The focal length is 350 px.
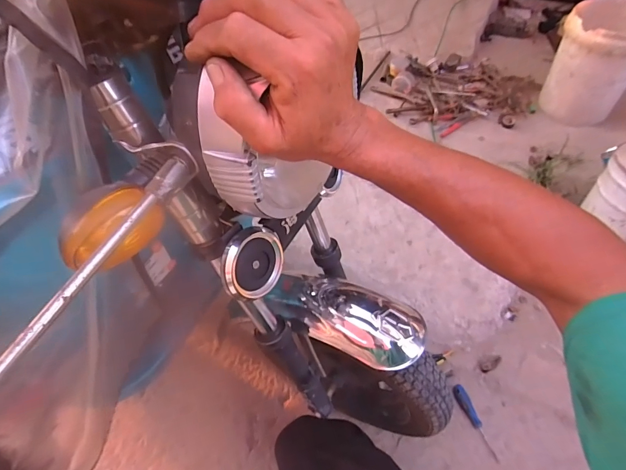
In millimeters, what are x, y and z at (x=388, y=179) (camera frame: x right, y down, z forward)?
(60, -44, 274)

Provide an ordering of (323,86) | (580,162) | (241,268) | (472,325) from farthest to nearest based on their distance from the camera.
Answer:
(580,162)
(472,325)
(241,268)
(323,86)

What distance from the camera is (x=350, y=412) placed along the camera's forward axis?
0.87 m

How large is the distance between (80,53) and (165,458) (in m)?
0.90

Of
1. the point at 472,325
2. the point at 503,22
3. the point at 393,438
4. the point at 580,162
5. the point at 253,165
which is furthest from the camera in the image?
the point at 503,22

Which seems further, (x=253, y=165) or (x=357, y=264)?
(x=357, y=264)

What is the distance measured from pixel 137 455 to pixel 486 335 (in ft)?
3.17

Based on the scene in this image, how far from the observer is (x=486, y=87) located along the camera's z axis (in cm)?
167.9

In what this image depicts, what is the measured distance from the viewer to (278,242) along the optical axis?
417mm

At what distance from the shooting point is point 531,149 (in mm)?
1377

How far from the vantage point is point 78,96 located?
26.6 cm

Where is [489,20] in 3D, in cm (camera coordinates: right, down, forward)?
(108.7, -131.8, 209.0)

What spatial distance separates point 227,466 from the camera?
0.84 meters

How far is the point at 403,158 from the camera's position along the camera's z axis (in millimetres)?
268

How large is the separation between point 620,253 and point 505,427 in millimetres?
836

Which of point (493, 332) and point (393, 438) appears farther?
point (493, 332)

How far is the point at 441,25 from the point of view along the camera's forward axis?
1884 mm

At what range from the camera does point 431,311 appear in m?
1.04

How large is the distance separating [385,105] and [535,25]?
1392 mm

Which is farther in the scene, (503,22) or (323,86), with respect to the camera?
(503,22)

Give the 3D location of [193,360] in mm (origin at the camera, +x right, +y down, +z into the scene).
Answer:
(-323, 340, 980)

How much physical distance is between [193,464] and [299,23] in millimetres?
956

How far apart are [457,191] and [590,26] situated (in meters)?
1.75
